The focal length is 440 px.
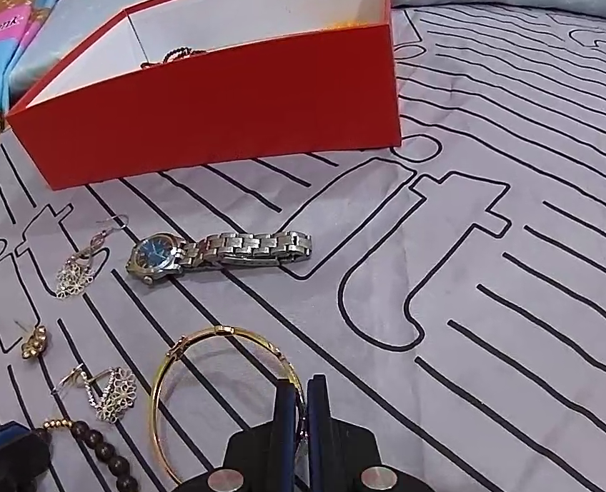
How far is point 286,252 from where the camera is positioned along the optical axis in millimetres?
179

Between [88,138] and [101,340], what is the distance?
0.405 feet

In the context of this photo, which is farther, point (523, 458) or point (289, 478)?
point (523, 458)

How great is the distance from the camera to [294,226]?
193 mm

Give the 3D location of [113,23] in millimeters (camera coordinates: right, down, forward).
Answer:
(-163, -198, 327)

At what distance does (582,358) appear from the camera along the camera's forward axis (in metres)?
0.125

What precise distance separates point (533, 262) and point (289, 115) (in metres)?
0.130

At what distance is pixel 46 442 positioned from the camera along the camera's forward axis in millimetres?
146

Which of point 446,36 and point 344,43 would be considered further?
point 446,36

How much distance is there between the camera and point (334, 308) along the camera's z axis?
0.162 metres

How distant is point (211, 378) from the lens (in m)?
0.154

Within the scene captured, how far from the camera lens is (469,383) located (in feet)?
0.430

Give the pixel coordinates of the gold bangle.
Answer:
[222,337]

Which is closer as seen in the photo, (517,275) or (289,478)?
(289,478)

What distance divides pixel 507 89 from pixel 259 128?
0.148 meters

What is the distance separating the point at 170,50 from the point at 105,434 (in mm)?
340

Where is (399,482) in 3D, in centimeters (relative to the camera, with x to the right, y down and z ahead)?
(1.8, 4.3, 7.2)

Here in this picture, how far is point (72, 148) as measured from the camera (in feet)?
0.779
